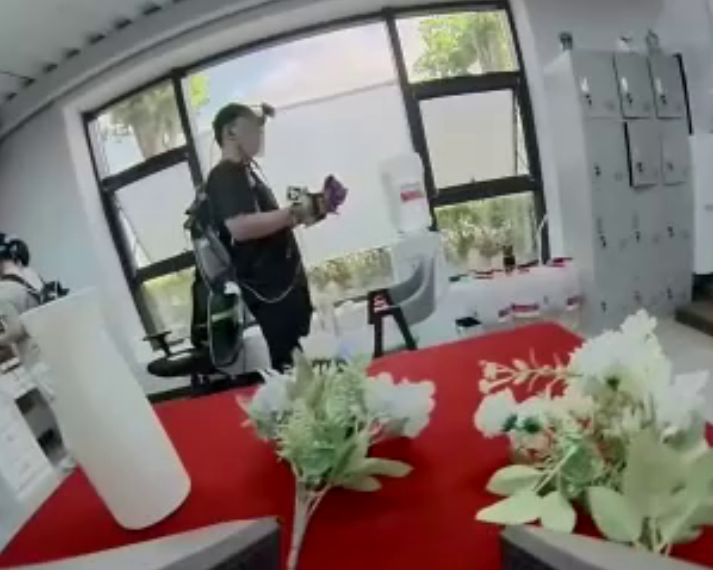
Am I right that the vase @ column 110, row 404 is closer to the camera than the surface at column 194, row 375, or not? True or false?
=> true
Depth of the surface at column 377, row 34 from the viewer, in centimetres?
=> Approximately 264.8 centimetres.
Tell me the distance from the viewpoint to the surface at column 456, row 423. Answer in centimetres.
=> 35.9 centimetres.
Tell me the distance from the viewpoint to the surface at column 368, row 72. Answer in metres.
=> Approximately 2.719 metres.
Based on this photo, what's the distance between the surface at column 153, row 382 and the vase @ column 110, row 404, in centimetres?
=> Around 318.5 centimetres.
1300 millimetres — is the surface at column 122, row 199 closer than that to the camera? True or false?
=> false
